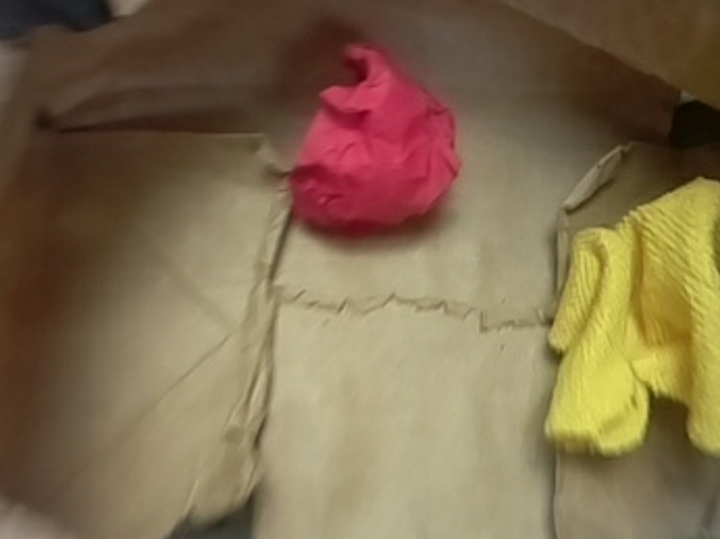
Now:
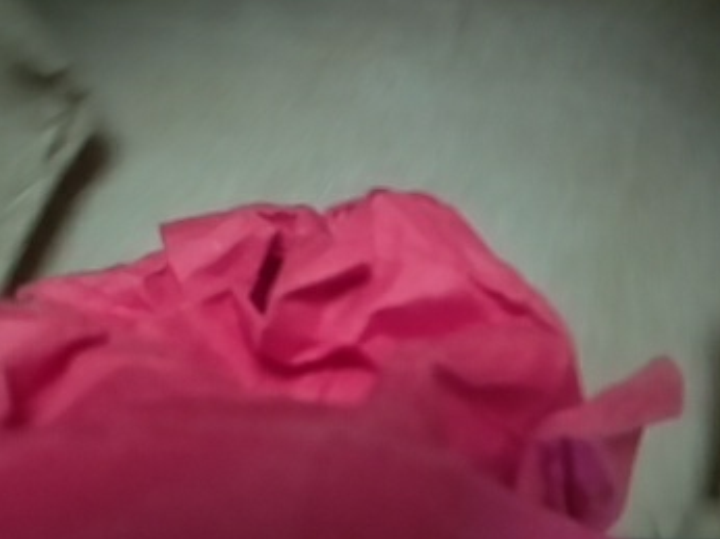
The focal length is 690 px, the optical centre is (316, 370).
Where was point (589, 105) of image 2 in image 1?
[494, 150]
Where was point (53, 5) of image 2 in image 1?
[271, 142]
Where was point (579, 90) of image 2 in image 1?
[489, 144]
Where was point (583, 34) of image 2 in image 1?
[487, 121]
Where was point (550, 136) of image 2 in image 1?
[480, 165]
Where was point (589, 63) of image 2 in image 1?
[492, 133]
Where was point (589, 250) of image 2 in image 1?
[502, 209]
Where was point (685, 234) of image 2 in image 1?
[541, 196]
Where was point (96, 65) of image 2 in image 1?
[294, 164]
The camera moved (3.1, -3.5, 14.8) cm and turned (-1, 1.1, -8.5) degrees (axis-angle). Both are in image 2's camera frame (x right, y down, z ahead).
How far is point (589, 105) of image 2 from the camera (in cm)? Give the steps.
Same point in image 1: (494, 150)
Lens distortion: small
With the camera's turn undone = (494, 150) rotated by (1, -1.1, 8.5) degrees = (512, 166)
Disparity in x = 512 − 589 = -77 px
Pixels from centre = 512 − 316 = 196 px
Depth = (focal length × move right − pixels from centre × move ahead) ÷ disparity = (690 × 3.1 − 196 × 14.8) ÷ (-77) = (2139 − 2900.8) ÷ (-77) = -761.8 ÷ (-77) = 9.9 cm
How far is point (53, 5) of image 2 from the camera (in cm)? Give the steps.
Same point in image 1: (271, 142)
Lens distortion: too large to triangulate
Depth ≈ 9.9 cm
